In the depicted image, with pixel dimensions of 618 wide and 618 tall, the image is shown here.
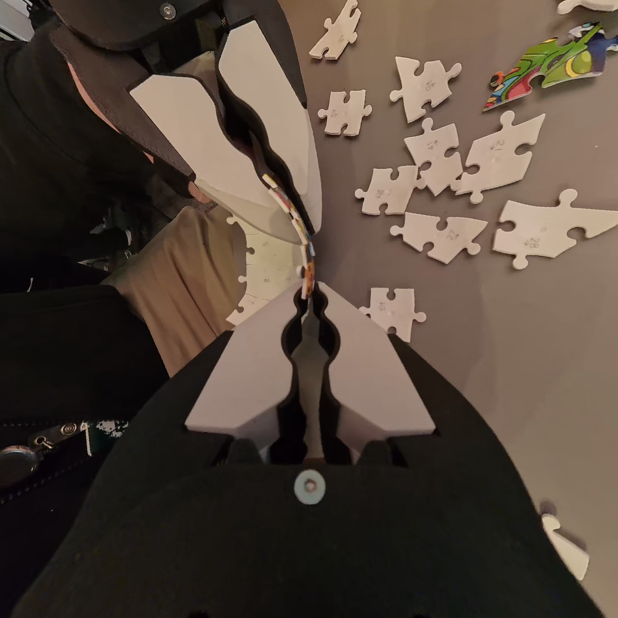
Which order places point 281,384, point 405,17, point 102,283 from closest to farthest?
point 281,384 < point 405,17 < point 102,283

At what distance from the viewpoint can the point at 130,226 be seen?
1609 mm

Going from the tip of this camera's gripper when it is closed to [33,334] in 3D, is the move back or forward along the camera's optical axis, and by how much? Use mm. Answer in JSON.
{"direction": "forward", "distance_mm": 70}

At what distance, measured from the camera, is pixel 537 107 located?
0.120 m

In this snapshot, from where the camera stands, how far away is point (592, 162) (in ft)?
0.360

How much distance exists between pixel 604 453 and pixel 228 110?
0.753 feet

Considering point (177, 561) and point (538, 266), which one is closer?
point (177, 561)

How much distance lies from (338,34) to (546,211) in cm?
17.9

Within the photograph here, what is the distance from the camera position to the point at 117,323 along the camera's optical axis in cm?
28.5

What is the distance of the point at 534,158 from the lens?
4.74 inches

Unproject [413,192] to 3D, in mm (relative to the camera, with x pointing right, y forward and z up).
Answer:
(60, 150, 67)

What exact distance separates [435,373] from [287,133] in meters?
0.119

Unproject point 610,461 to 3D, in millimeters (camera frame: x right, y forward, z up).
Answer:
(121, 105, -61)

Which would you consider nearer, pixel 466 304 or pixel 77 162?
pixel 466 304

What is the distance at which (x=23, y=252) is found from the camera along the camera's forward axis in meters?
0.262

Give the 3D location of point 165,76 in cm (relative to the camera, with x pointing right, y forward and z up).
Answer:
(-6.0, 10.9, 9.8)

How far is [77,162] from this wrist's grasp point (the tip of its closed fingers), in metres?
0.225

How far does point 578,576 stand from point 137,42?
283 mm

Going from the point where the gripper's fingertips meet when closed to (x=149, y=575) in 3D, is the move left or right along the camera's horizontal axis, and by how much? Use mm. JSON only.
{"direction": "left", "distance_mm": 25}

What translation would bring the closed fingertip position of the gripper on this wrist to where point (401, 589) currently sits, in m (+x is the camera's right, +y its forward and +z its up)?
(0.013, -0.114, -0.057)

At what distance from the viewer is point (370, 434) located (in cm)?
6.5

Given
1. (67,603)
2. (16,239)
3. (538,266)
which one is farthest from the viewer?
(16,239)

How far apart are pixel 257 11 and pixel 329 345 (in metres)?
0.149

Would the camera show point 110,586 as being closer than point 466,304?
Yes

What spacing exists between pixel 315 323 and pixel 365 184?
97 mm

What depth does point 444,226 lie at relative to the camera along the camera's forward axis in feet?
0.462

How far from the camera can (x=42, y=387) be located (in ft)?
0.665
